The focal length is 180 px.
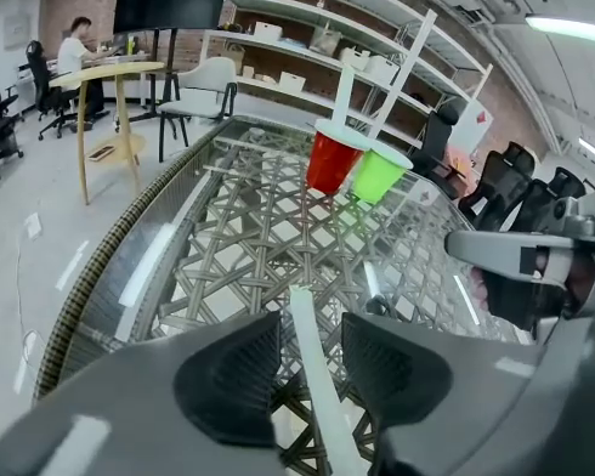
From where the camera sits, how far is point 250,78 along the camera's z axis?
142.9cm

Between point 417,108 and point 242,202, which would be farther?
point 417,108

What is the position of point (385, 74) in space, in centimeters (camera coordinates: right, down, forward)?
(84.6, -159.2, 128.5)

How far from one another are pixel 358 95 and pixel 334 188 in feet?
8.345

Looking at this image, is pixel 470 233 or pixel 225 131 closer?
pixel 470 233

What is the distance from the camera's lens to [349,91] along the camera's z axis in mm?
197

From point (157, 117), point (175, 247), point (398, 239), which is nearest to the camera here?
point (175, 247)

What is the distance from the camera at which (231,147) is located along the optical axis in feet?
0.912

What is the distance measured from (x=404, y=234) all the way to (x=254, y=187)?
22.8cm

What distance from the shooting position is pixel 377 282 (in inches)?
7.02

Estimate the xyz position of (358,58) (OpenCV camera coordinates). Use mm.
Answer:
(544, -1638, 1188)

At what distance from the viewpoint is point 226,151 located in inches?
10.51

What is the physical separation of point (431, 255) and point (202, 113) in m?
1.298

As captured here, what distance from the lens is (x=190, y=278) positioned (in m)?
0.130

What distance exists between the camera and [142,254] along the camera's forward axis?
0.129 meters

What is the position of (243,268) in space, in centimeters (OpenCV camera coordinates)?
(-4.5, 2.6, 15.0)

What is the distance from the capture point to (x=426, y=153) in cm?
139.4

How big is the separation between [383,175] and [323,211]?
94 millimetres

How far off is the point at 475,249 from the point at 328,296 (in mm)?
128

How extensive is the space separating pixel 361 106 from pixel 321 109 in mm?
545

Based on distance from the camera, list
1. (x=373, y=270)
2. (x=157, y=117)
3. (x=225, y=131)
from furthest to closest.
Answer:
(x=157, y=117) > (x=225, y=131) > (x=373, y=270)

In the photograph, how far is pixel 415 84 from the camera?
1.664 m

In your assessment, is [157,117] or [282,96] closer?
[157,117]
